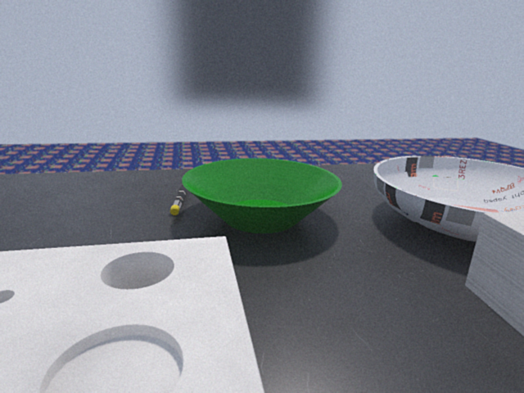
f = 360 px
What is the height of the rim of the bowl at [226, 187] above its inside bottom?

Roughly 3.8 centimetres

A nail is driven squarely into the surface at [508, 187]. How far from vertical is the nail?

Roughly 47 deg

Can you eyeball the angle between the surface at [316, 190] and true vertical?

Roughly 43 deg

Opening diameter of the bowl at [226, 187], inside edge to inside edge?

Roughly 14.8 centimetres

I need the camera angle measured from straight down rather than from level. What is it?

Roughly 70 deg

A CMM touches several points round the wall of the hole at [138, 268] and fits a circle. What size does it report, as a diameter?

Roughly 4.1 centimetres

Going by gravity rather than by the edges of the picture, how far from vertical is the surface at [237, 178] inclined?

Roughly 43 deg

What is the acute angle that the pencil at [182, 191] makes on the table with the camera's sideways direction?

Roughly 86 deg

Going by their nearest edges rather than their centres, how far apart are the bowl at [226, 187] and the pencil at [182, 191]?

Roughly 3.0 centimetres

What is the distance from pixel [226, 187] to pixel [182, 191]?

Roughly 5.5 centimetres

